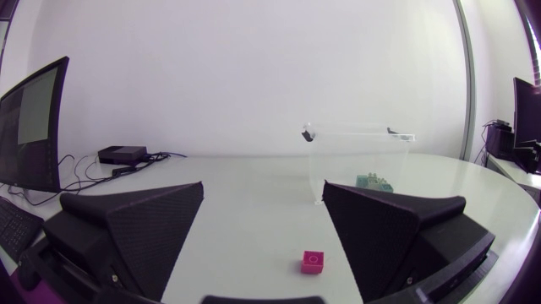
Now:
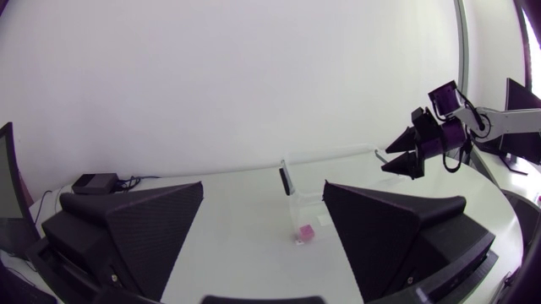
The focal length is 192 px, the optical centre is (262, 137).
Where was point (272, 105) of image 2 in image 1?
[296, 97]
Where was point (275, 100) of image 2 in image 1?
[299, 92]
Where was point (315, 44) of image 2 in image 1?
[334, 48]
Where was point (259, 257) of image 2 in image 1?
[274, 208]
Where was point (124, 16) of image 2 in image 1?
[177, 11]
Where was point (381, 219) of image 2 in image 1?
on the gripper
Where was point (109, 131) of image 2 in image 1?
[146, 106]
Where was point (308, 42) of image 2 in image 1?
[328, 46]
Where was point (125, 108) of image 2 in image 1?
[166, 87]
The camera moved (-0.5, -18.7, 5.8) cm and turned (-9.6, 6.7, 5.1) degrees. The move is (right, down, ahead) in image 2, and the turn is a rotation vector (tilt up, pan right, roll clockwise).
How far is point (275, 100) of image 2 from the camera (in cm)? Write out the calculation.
Same point in image 1: (299, 92)
Lens distortion: small
With the camera's turn undone = (299, 92) rotated by (9.6, -6.7, -5.1) degrees = (272, 55)
Disparity in y = 55 - 100 = -45 px
Pixels from centre = 55 - 137 = -82 px
Depth = (focal length × move down - pixels from centre × move ahead) / disparity = (192 × (-18.7) - (-82) × 5.8) / (-45) = (-3590.4 - (-475.6)) / (-45) = -3114.8 / (-45) = 69.2 cm
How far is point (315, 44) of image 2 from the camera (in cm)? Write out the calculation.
Same point in image 1: (334, 48)
Lens distortion: too large to triangulate
Estimated depth ≈ 61.8 cm
